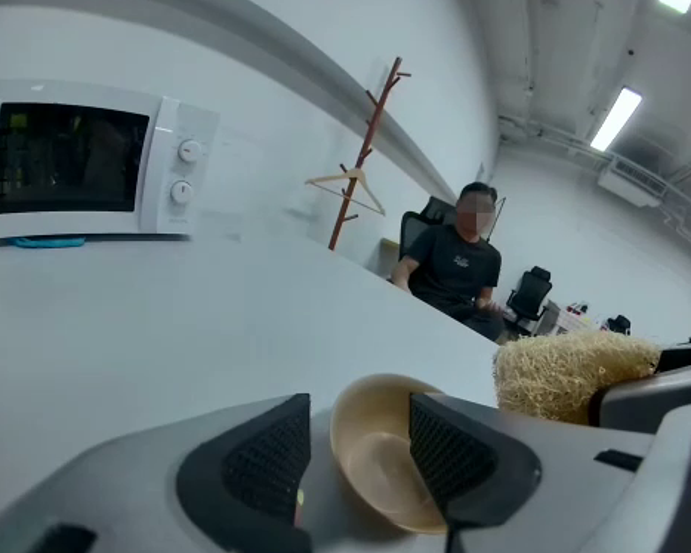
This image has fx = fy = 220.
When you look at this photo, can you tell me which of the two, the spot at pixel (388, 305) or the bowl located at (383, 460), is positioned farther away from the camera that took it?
The spot at pixel (388, 305).
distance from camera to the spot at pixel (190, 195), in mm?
368 mm.
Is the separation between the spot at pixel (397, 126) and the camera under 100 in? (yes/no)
Yes.
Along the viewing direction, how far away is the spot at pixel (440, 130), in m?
1.646 m.
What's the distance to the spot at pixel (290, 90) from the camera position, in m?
0.847 m.
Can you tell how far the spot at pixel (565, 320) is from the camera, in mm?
2125 mm.
